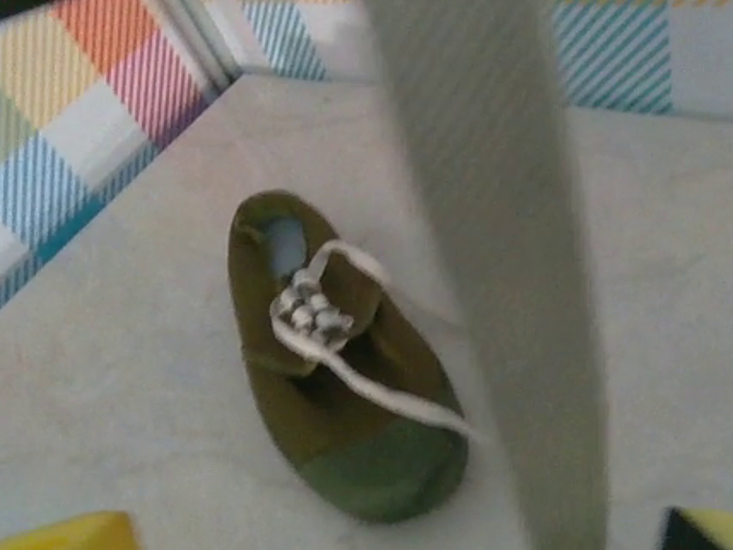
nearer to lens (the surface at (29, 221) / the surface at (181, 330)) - the surface at (181, 330)
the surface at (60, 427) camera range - 19 inches
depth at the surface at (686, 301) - 14 inches
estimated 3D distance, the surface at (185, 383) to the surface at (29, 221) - 13 inches
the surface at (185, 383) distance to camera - 18 inches
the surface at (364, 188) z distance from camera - 21 inches
